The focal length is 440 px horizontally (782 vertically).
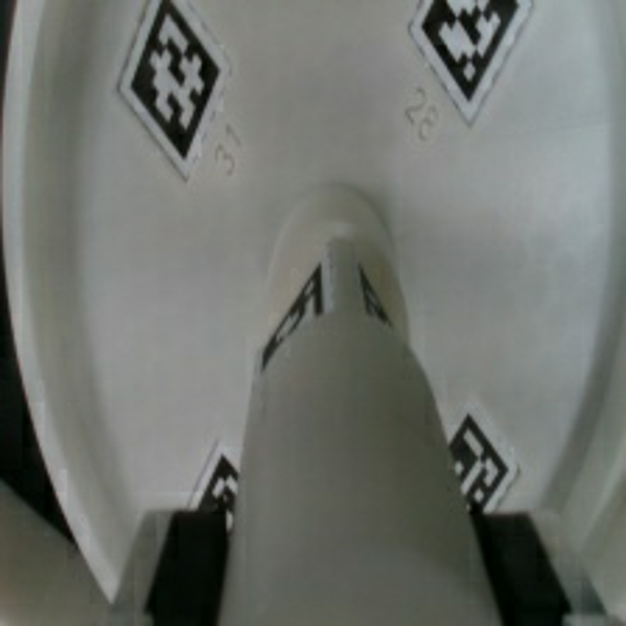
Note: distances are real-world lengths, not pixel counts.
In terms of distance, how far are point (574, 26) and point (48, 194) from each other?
162 mm

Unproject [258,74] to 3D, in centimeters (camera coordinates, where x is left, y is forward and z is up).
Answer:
(1.8, 13.6, 4.1)

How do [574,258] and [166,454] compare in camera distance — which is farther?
[166,454]

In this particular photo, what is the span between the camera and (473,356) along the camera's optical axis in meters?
0.151

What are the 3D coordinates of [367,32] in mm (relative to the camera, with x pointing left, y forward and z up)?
(-15, 132, 46)

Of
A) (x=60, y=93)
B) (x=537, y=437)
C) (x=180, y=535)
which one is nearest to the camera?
(x=180, y=535)

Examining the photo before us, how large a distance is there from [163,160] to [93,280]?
3.5 cm

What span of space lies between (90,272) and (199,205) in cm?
4.0

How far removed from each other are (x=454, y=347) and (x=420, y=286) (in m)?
0.017

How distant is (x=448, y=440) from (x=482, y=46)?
75 millimetres

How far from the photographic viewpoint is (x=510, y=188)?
140 mm

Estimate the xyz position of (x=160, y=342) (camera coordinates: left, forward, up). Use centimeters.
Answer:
(5.5, 15.5, -0.7)

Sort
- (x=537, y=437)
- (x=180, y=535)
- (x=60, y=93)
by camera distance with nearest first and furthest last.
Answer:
(x=180, y=535) < (x=60, y=93) < (x=537, y=437)

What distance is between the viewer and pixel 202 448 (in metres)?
0.163

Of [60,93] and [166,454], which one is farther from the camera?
[166,454]

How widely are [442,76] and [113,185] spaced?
106 millimetres

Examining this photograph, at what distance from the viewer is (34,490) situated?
0.565 feet

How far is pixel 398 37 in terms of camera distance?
0.435 feet

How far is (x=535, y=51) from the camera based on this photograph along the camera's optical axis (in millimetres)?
132

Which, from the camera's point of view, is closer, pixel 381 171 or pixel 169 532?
pixel 169 532

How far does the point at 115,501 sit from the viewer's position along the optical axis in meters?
0.168

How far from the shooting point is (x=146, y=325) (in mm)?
154

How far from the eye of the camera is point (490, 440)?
157 millimetres
